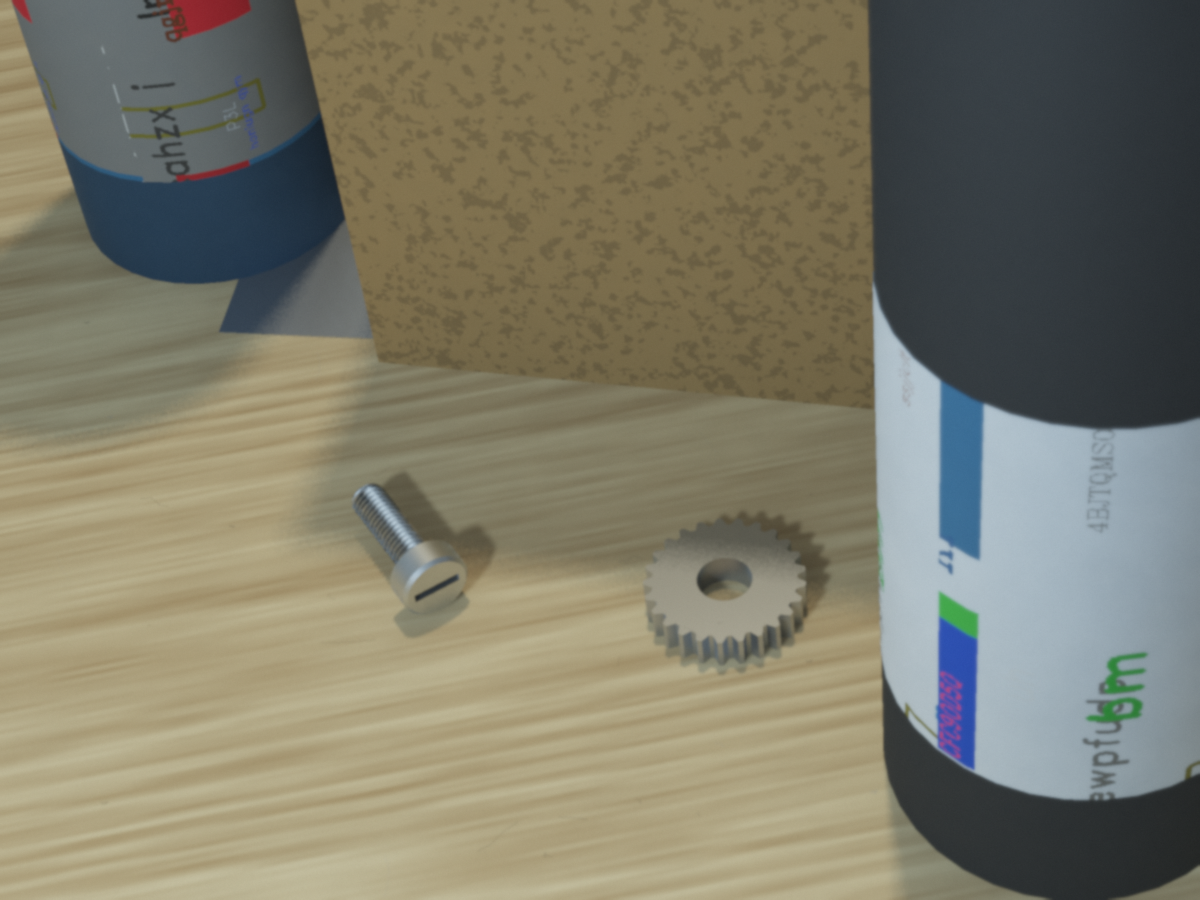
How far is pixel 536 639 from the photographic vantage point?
24.15 inches

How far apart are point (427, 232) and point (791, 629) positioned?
147 mm

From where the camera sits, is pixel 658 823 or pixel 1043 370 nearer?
pixel 1043 370

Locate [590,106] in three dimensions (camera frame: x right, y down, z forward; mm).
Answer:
(-2, -86, 602)

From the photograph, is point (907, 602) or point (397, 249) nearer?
point (907, 602)

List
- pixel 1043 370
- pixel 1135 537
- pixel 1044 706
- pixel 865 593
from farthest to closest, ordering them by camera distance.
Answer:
pixel 865 593, pixel 1044 706, pixel 1135 537, pixel 1043 370

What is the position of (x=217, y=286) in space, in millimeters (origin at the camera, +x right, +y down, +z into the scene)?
(-115, -49, 719)

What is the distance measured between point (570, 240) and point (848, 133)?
8.7cm

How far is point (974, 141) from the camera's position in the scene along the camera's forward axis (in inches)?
15.69

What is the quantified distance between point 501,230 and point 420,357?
0.06 metres

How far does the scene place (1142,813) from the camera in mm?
521

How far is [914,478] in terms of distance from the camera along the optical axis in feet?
1.56

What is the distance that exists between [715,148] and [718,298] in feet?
0.17

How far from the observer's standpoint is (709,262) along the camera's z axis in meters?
0.63

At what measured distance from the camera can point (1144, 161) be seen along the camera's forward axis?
1.273ft

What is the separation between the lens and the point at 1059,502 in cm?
45.0

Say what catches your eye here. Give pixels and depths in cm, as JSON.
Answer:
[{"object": "bolt", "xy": [414, 558], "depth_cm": 61.1}]

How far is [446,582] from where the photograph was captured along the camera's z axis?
61.9 cm
